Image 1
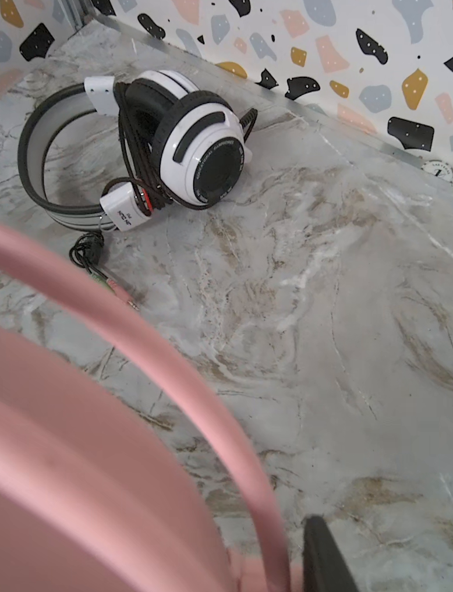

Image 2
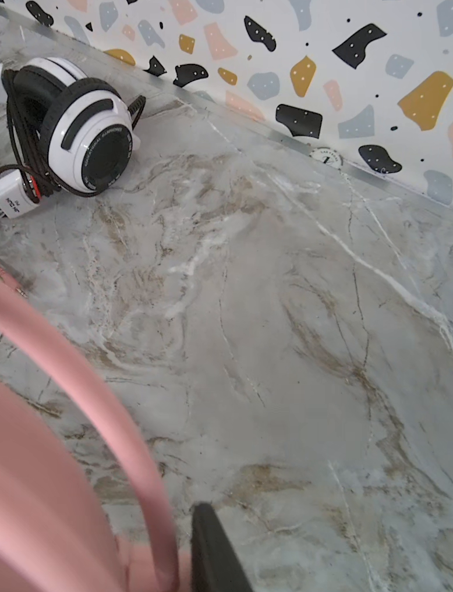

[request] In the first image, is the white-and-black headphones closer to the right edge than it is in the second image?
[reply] Yes.
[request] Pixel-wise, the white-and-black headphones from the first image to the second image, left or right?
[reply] Left.
